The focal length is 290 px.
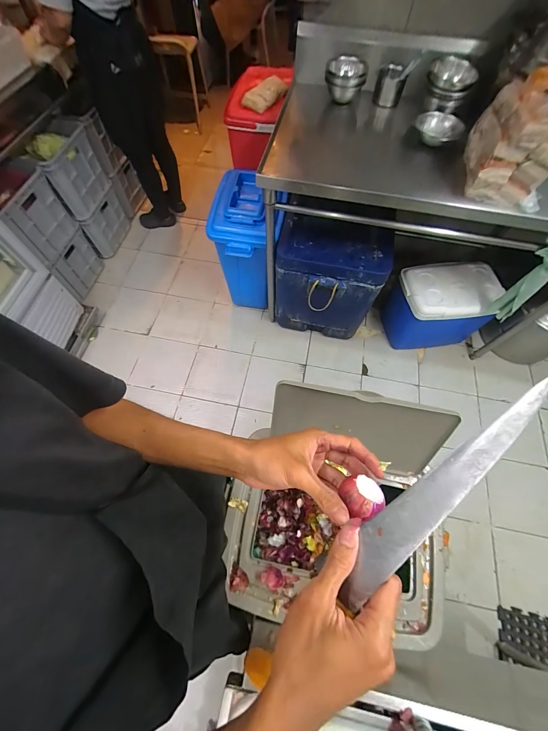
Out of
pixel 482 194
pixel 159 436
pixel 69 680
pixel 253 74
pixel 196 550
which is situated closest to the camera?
pixel 69 680

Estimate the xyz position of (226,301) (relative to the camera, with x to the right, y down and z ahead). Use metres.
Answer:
(-0.274, -0.371, 1.675)

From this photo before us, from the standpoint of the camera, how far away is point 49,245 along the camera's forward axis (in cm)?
144.0

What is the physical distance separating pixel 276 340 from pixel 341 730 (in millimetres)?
1356

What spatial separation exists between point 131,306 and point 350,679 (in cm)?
183.3

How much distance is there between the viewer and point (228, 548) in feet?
2.050

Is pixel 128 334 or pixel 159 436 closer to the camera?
pixel 159 436

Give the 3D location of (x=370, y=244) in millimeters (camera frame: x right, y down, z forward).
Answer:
(381, -478, 1143)

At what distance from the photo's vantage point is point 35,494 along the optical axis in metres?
0.181

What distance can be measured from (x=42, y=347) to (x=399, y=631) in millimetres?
777

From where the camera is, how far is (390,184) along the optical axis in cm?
113.0

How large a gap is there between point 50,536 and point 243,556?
539 millimetres

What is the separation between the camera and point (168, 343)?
5.183 feet

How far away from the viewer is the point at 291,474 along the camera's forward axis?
28.7cm

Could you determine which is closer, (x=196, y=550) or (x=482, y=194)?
(x=196, y=550)

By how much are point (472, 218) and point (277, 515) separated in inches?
44.15

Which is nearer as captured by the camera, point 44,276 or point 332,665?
point 332,665

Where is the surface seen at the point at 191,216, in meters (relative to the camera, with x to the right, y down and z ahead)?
(-0.552, -0.993, 1.926)

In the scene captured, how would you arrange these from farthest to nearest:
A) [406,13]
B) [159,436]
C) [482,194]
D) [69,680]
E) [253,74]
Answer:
[253,74]
[406,13]
[482,194]
[159,436]
[69,680]

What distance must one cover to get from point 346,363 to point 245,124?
1.176 m

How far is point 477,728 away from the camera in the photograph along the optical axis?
0.403m

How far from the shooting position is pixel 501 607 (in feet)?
3.594

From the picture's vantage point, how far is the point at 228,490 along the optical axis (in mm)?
686
